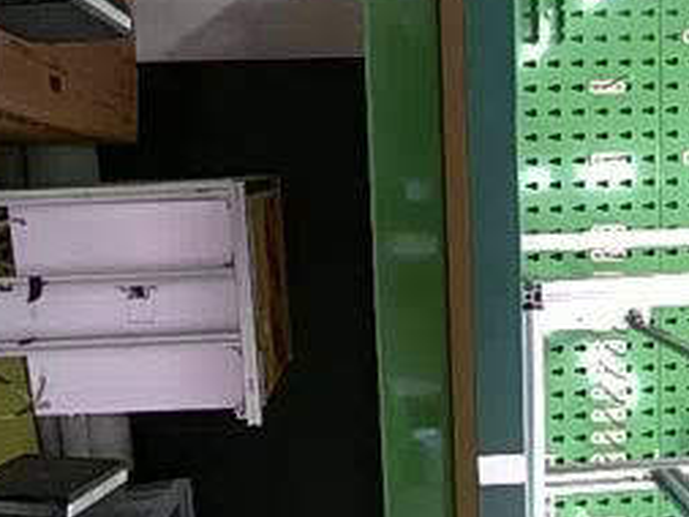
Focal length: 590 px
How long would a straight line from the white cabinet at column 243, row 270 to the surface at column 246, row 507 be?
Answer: 73.0 cm
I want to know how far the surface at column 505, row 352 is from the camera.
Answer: 35.0 cm
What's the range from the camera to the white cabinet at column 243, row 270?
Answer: 86.9 cm
